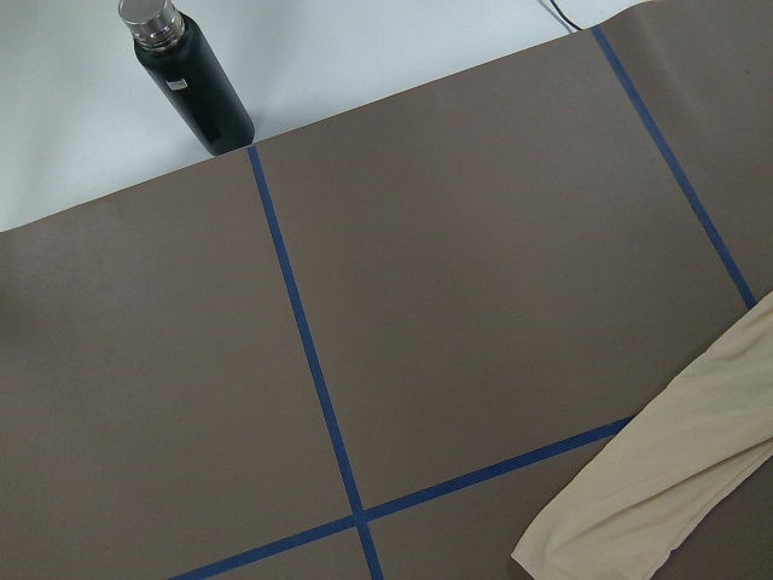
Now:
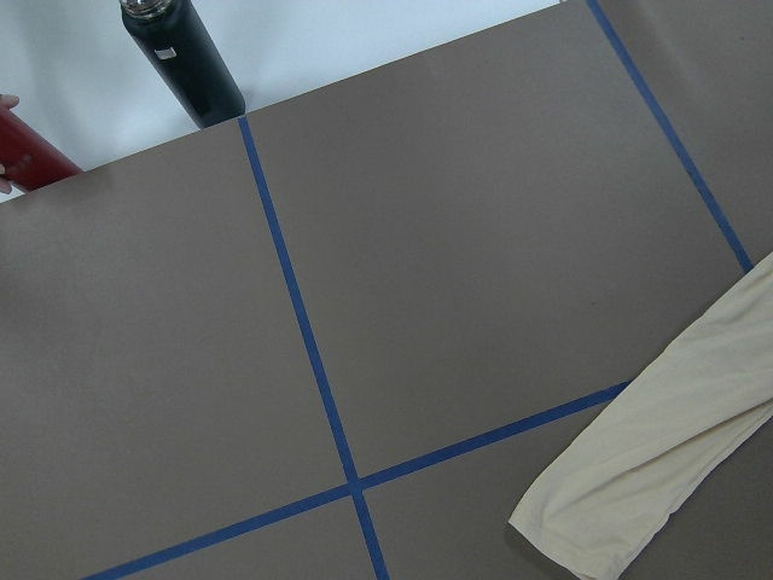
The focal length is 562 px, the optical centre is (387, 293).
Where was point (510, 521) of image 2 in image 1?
[512, 555]
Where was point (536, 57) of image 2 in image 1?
[543, 89]
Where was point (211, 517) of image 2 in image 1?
[218, 546]
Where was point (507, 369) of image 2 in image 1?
[511, 402]
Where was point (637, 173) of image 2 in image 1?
[641, 207]
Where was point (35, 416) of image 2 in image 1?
[45, 442]
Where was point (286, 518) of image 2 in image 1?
[291, 549]
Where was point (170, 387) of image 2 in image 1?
[178, 415]
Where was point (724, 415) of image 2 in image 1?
[725, 452]
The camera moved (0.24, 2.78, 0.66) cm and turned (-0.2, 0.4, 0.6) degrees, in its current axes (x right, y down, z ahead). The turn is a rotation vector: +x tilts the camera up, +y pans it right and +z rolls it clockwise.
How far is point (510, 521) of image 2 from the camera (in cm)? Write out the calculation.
In image 1: (512, 555)
Lens distortion: small
With the camera's turn undone = (512, 555) rotated by (0.2, -0.4, -0.6) degrees = (510, 551)
Parallax in y = 551 - 521 = 30 px
Pixels from centre = 551 - 293 = 258 px
Depth = (focal length * move down - pixels from centre * move ahead) / parallax = (562 * 2.78 - 258 * 0.66) / 30 = (1562.36 - 170.28) / 30 = 1392.08 / 30 = 46.4 cm
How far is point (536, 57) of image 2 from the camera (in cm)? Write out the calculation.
In image 1: (543, 89)
Lens distortion: small
With the camera's turn undone = (543, 89) rotated by (0.2, -0.4, -0.6) degrees = (537, 86)
Parallax in y = 86 - 57 = 29 px
Pixels from centre = 86 - 293 = -207 px
Depth = (focal length * move down - pixels from centre * move ahead) / parallax = (562 * 2.78 - (-207) * 0.66) / 29 = (1562.36 - (-136.62)) / 29 = 1698.98 / 29 = 58.6 cm
